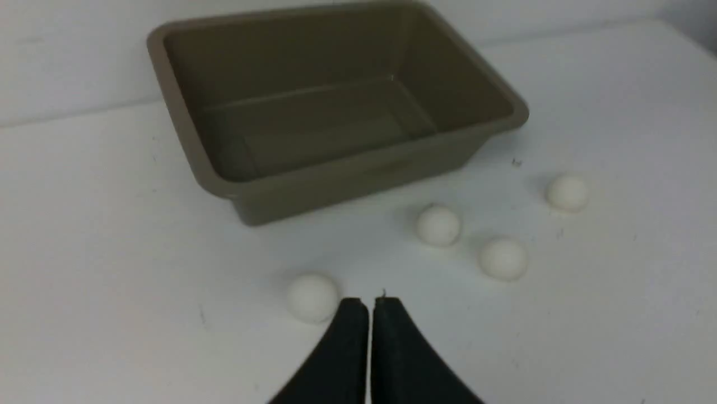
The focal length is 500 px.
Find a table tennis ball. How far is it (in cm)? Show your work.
Location: (312, 295)
Edge pixels: (311, 322), (315, 273)
Apparent size = √((315 - 311)² + (322 - 273)²) = 49 px
True size ≈ 4.0 cm
Depth = focal length × true size / apparent size = 500 × 4.0 / 49 = 40.8 cm
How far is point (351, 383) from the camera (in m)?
0.08
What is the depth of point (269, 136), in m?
0.55
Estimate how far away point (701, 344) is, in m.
0.48
